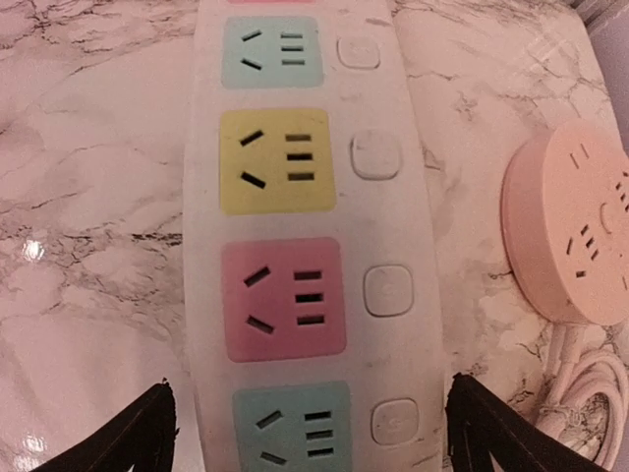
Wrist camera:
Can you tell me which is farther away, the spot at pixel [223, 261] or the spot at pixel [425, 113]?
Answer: spot at pixel [425, 113]
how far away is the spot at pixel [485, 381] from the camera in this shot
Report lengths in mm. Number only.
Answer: 126
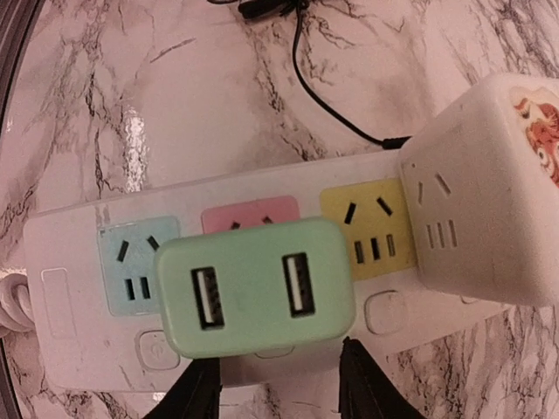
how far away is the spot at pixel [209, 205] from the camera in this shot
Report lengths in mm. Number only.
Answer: 103
